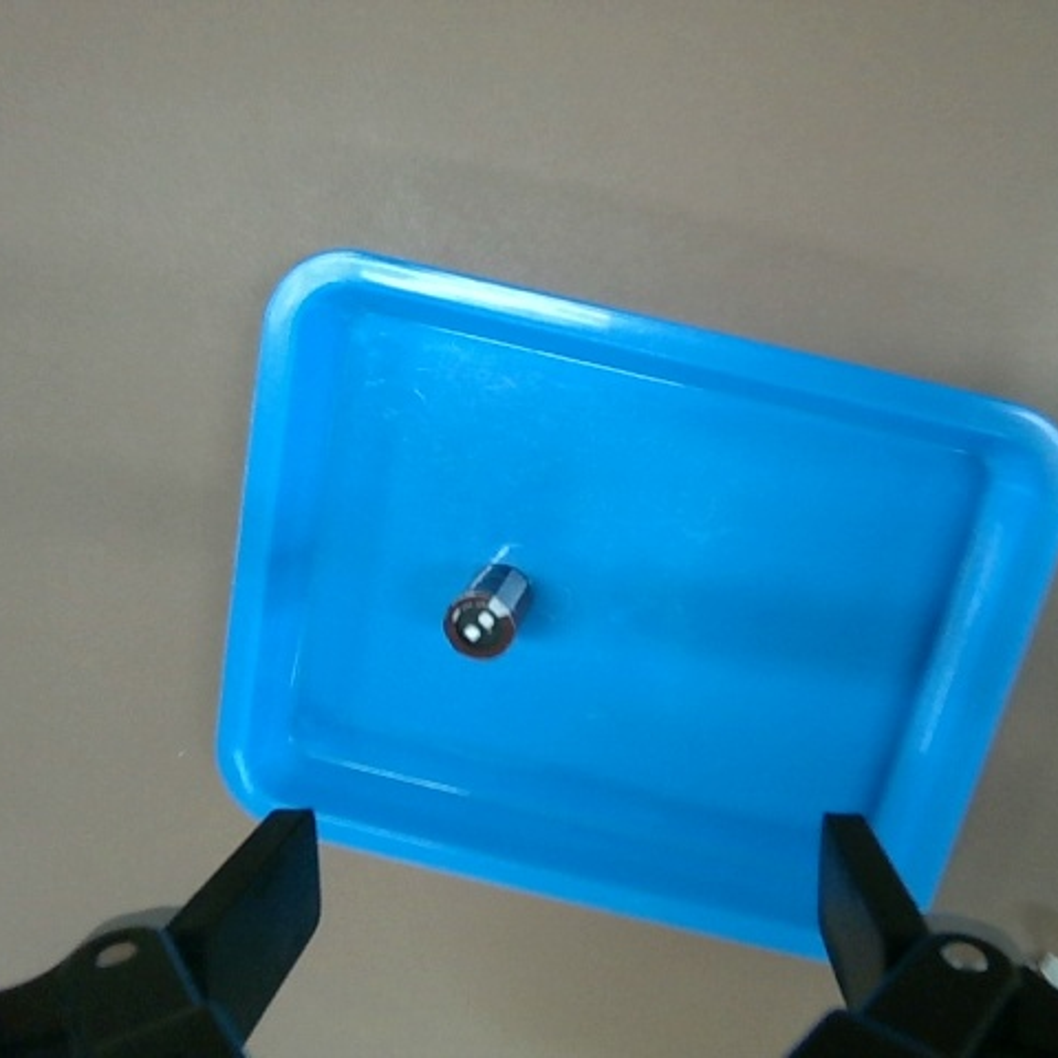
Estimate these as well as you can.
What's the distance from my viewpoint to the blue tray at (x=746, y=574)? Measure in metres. 0.383 metres.
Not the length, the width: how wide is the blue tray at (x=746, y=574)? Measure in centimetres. 33.4 centimetres.
